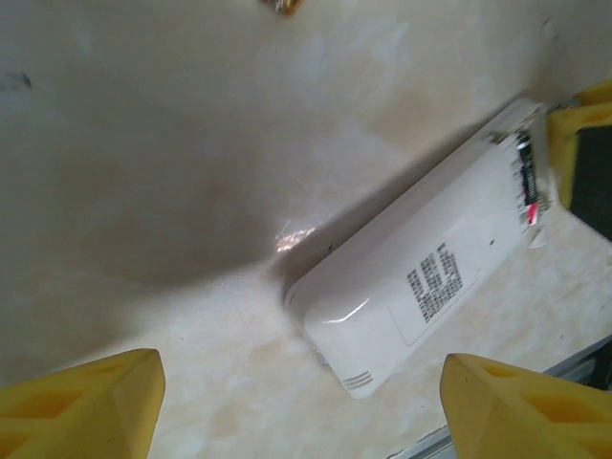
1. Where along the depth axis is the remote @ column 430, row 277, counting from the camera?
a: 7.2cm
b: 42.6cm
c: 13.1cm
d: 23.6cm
c
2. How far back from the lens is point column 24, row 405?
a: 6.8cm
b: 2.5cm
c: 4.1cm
a
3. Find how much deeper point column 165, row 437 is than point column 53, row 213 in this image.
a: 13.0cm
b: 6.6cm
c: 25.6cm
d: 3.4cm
d
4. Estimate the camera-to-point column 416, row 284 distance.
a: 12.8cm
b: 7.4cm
a
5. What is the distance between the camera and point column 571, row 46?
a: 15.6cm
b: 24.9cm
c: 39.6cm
a
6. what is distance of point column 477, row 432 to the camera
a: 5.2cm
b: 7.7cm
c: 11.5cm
b
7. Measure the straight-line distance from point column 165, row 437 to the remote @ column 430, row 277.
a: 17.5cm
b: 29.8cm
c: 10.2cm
c
